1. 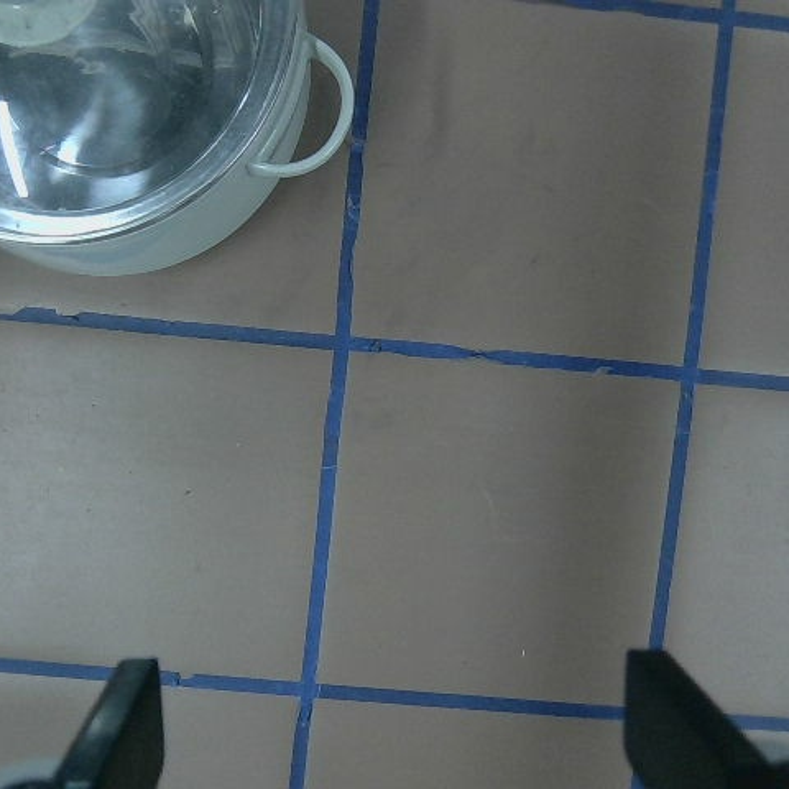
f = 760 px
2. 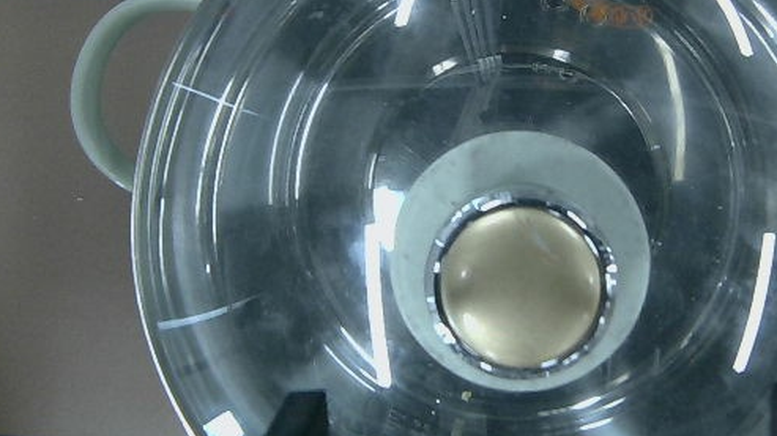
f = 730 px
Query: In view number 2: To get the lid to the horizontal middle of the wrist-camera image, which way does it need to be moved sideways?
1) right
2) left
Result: 2)
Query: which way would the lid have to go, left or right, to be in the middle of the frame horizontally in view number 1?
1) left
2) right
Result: 2)
